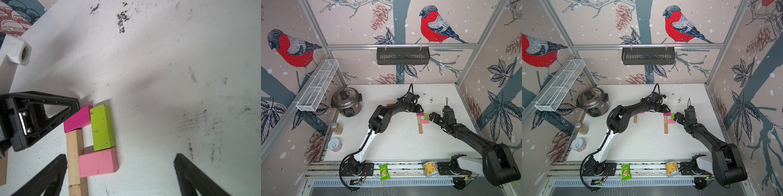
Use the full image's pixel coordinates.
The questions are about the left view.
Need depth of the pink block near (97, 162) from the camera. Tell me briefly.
The range from the camera to the pink block near (97, 162) is 15.6 cm.
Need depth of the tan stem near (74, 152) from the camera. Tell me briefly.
The range from the camera to the tan stem near (74, 152) is 17.2 cm.
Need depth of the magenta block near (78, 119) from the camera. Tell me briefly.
The range from the camera to the magenta block near (78, 119) is 18.3 cm.
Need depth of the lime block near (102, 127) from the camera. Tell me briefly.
The range from the camera to the lime block near (102, 127) is 16.4 cm.
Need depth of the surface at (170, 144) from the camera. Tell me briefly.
The range from the camera to the surface at (170, 144) is 14.5 cm.
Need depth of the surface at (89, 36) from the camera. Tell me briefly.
The range from the camera to the surface at (89, 36) is 23.7 cm.
